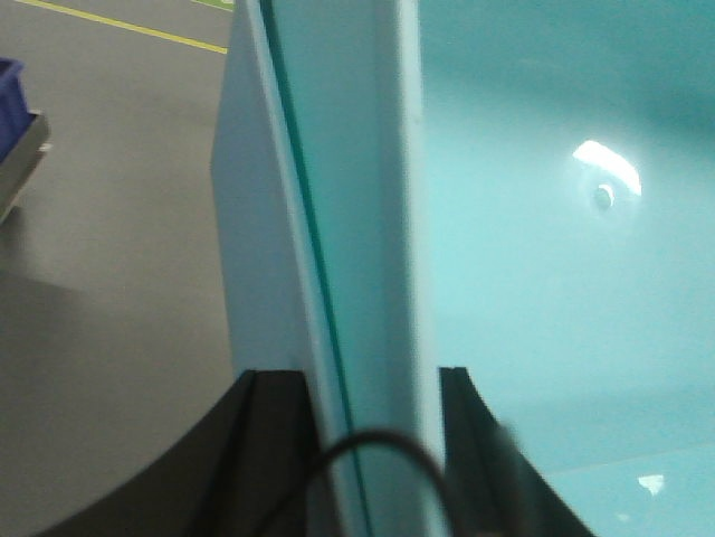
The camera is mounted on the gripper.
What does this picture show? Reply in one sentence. Two dark gripper fingers are positioned on either side of the rim of a shiny teal container, with a grey floor visible to the left.
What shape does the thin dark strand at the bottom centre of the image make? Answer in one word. Arc
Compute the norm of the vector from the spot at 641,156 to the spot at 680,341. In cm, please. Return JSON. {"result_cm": 8.3}
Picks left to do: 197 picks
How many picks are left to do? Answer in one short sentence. There are 197 picks left to do.
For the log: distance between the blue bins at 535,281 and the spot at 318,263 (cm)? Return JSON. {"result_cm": 12.7}
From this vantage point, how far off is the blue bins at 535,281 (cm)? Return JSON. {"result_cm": 21.1}
